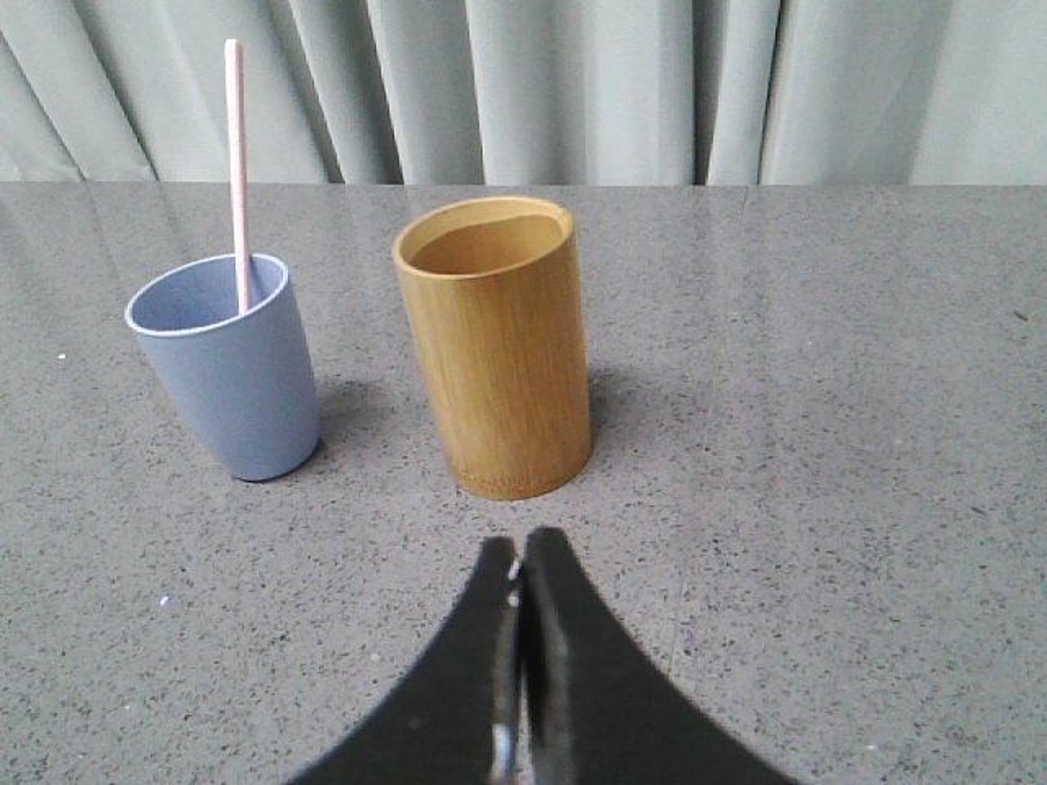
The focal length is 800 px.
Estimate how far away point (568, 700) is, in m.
0.072
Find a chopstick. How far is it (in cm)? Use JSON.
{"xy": [238, 172], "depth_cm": 40.6}
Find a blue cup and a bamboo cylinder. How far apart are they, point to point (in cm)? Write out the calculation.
Blue cup: pixel (231, 365), depth ≈ 37.9 cm
Bamboo cylinder: pixel (494, 344), depth ≈ 34.3 cm
Gap in the image plane ≈ 12.5 cm
Depth gap = 37.9 - 34.3 = 3.6 cm
Distance = √(gap in the image plane² + depth gap²) = √(12.5² + 3.6²) = 13.0 cm
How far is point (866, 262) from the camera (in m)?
0.551
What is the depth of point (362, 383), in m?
0.503
